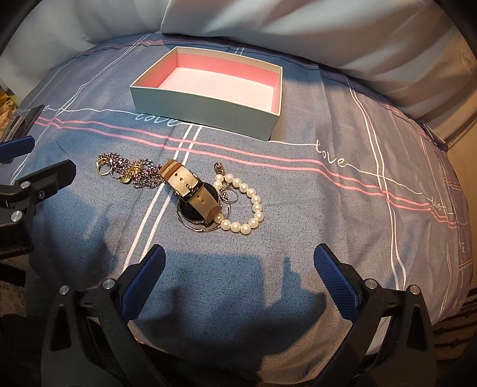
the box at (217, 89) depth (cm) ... 27.4
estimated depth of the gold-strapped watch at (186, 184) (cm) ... 12.8
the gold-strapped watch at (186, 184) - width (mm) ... 19
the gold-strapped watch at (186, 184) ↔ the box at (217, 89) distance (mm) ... 222
